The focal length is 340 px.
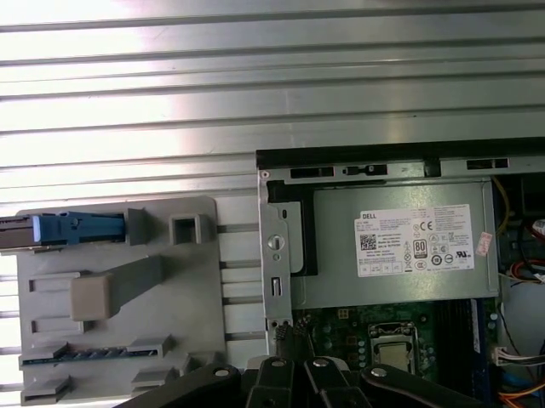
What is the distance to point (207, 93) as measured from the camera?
376 millimetres

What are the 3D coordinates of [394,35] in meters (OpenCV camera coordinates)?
(0.139, -0.197, 0.380)

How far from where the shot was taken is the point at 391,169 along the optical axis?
0.685 ft

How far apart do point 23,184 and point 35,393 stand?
0.720 feet

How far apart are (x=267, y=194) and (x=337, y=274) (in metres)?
0.069

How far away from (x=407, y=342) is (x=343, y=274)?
0.629 ft

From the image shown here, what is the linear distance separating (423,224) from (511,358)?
22.3cm

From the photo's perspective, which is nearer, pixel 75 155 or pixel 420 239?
pixel 420 239

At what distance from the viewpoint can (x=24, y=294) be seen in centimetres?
35.7

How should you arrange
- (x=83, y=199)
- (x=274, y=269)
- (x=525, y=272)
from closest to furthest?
1. (x=274, y=269)
2. (x=525, y=272)
3. (x=83, y=199)

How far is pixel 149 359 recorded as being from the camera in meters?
0.358

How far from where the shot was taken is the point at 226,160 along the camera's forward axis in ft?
1.230

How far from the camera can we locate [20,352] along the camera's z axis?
364mm

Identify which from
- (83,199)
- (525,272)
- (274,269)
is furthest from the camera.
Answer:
(83,199)

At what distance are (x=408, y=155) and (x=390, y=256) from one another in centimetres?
6.5

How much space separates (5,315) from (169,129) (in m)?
0.273

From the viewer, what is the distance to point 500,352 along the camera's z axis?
333mm

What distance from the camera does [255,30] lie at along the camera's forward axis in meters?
0.378

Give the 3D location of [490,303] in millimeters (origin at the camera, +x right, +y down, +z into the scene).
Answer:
(235, 103, 358)

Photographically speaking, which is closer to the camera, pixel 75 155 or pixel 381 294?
pixel 381 294

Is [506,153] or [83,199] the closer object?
[506,153]

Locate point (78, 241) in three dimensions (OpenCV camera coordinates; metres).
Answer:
(-0.146, 0.026, 0.251)

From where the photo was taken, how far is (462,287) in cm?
21.8
